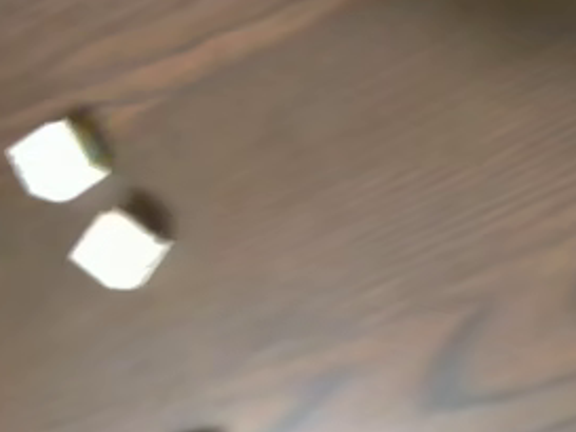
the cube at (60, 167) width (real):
0.045 m
